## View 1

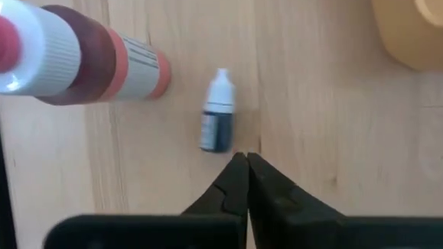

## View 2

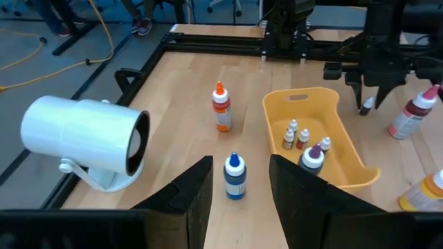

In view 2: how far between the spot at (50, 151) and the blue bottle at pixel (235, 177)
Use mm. Close to 265 mm.
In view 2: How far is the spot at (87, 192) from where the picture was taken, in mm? Looks like 408 mm.
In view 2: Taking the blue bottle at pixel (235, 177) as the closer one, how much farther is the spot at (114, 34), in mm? It's 2391 mm farther away.
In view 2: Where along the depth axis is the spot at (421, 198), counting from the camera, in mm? 315 mm or so.
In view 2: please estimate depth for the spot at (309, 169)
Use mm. It's 316 mm away.
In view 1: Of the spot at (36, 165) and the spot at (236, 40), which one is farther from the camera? The spot at (36, 165) is further.
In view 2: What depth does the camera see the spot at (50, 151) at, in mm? Looks like 315 mm.
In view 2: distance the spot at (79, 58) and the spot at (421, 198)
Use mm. Close to 2899 mm.
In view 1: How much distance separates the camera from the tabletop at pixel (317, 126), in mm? I'd say 152 mm.
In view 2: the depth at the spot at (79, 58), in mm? It's 2398 mm away.
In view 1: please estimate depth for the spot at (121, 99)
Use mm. Depth: 123 mm.
